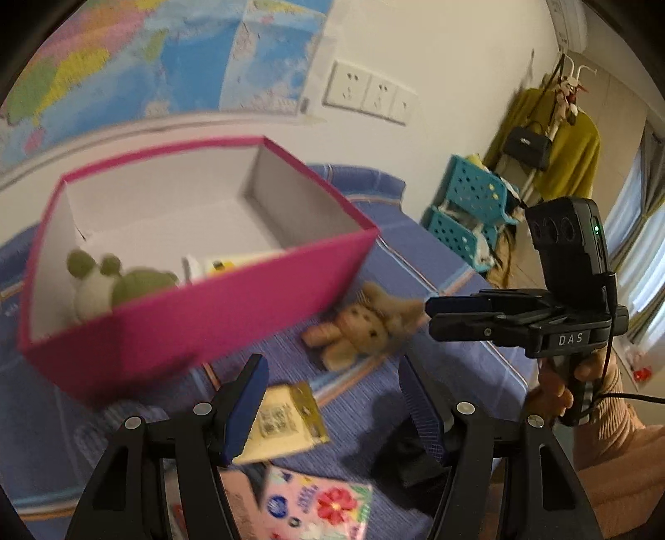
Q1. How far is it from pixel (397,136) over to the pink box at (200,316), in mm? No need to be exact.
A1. 569

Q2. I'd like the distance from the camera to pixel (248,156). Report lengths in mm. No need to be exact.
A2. 316

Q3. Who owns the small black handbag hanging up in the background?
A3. I can't tell from the photo who owns that handbag.

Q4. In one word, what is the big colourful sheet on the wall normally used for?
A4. Navigation

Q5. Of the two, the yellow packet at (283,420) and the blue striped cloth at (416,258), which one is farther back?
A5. blue striped cloth

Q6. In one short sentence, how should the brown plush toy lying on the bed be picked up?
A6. Grip it gently around its body, so the soft fabric and seams aren't pulled.

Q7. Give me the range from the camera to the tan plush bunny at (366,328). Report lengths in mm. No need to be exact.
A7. 234

